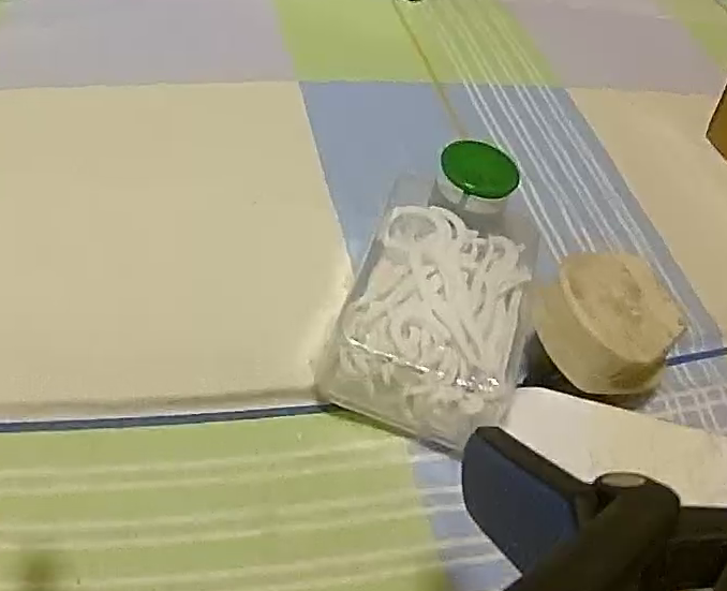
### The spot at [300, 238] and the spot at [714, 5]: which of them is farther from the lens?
The spot at [714, 5].

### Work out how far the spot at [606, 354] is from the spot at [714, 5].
Approximately 45.1 cm.

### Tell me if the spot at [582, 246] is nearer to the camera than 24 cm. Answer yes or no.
No.

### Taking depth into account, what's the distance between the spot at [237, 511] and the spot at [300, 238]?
Approximately 11.2 cm.

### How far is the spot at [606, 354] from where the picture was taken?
Approximately 23.7 cm.

